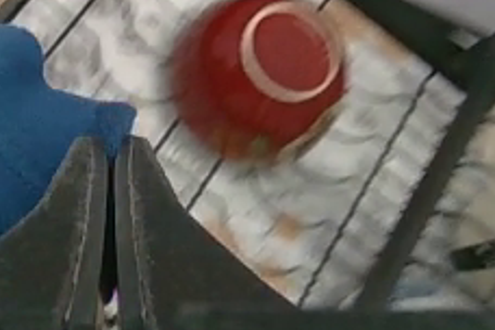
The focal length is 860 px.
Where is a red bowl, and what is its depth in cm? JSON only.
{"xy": [259, 81], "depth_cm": 49.5}
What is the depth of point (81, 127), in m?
0.164
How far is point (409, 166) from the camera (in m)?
0.581
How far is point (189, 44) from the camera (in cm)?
54.6
